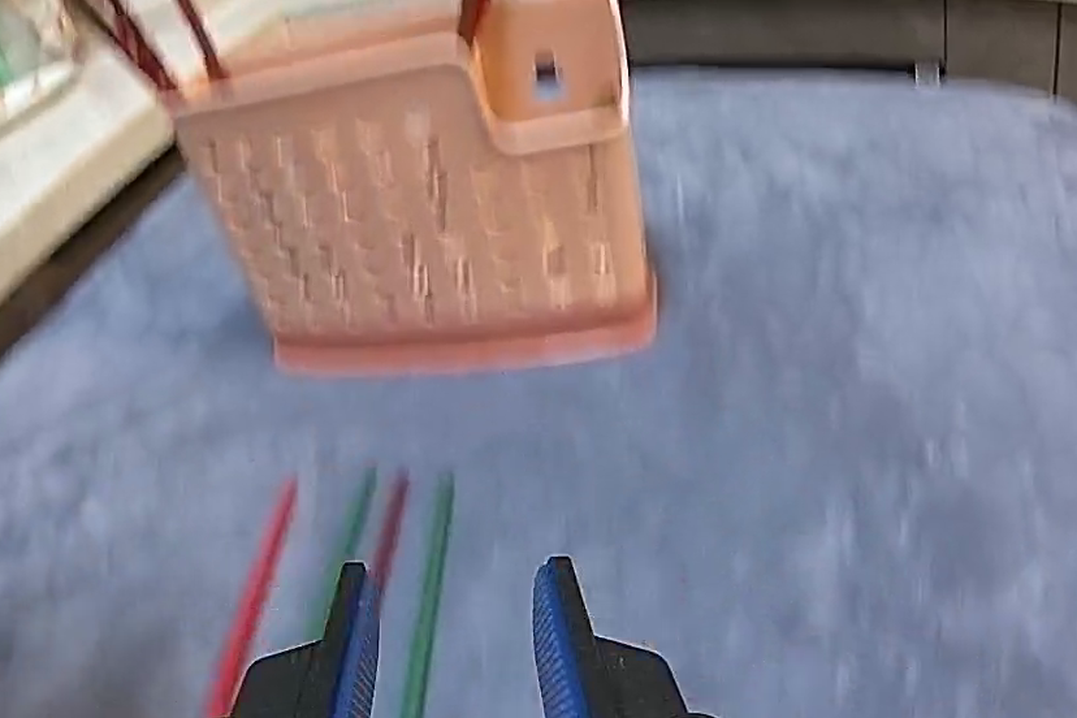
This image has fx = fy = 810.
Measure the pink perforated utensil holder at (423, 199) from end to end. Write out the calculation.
Physical size: about 16.3 cm
Edge pixels: (390, 6), (435, 369)
Size in the image = sqrt((435 - 390)^2 + (369 - 6)^2) = 366 px
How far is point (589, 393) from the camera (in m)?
0.330
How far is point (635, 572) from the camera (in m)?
0.263
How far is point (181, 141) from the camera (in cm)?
31.5
